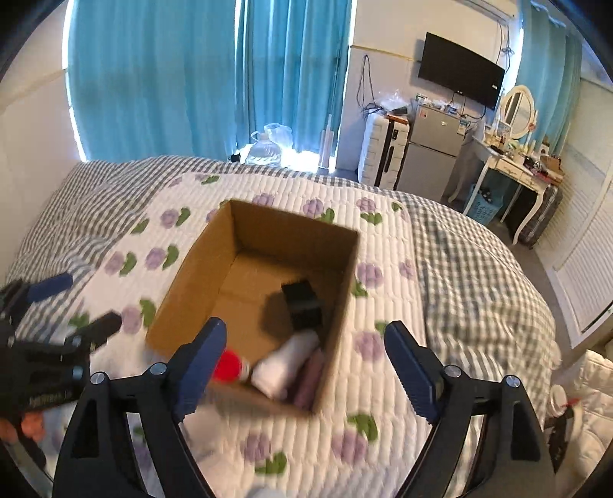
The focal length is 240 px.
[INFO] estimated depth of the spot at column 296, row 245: 339 millimetres
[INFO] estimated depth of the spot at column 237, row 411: 249 millimetres
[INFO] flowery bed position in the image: column 383, row 441
